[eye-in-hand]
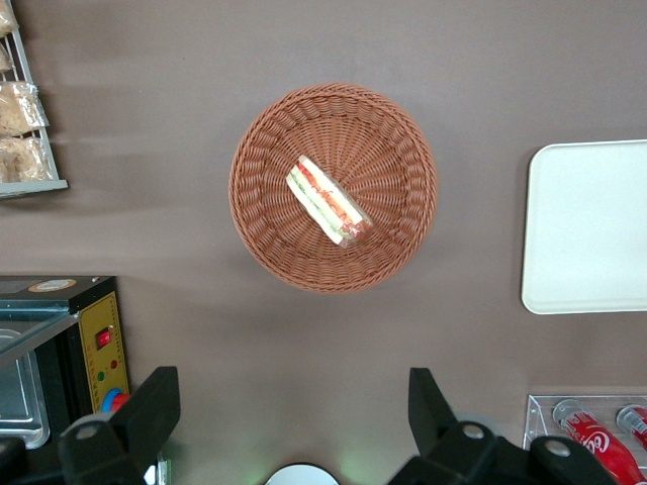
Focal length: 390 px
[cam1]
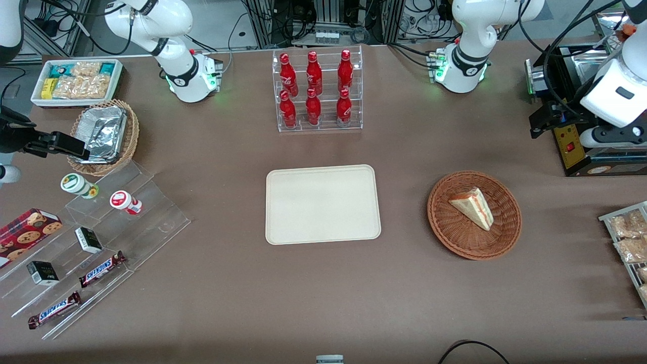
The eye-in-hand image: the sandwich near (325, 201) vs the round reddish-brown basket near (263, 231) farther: The round reddish-brown basket.
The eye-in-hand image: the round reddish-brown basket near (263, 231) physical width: 291 mm.
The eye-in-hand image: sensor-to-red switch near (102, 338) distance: 611 mm.
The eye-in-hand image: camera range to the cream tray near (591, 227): 600 mm.
